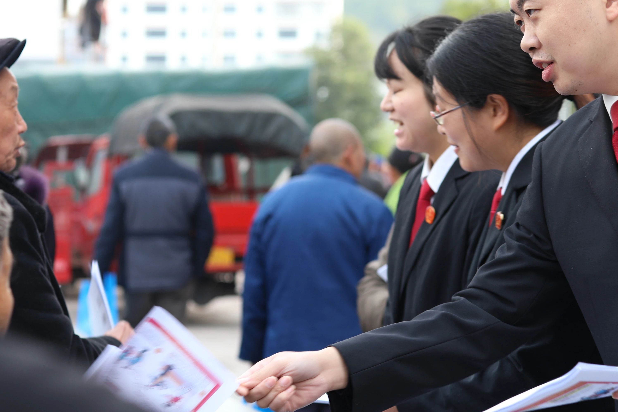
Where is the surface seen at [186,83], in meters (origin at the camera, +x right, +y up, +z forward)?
(-2.01, 2.02, 14.72)

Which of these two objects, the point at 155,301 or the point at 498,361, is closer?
the point at 498,361

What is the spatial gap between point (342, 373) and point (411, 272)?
77cm

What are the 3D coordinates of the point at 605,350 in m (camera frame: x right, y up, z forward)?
(0.62, -0.30, 1.83)

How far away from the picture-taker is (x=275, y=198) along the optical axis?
198 inches

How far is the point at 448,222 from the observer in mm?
2649

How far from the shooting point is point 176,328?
152cm

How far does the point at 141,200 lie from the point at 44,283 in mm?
5509

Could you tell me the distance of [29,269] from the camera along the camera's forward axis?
1863 millimetres

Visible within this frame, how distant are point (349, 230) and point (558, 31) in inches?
119

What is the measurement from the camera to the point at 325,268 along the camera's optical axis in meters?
4.82

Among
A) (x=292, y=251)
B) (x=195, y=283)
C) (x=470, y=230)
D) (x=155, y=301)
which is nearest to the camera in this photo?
(x=470, y=230)

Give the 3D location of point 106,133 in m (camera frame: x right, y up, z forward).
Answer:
(-3.40, 1.22, 15.20)

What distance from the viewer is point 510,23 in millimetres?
2524

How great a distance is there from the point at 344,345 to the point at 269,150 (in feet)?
33.8

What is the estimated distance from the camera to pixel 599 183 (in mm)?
1874

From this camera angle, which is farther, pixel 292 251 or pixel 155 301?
pixel 155 301

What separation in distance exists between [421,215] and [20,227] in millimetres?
1359

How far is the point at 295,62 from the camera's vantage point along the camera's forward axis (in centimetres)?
1465

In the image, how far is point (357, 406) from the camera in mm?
2022

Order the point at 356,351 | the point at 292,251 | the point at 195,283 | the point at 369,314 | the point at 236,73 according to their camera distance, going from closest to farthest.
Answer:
the point at 356,351, the point at 369,314, the point at 292,251, the point at 195,283, the point at 236,73

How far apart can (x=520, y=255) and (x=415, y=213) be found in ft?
2.81

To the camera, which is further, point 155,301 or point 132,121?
point 132,121
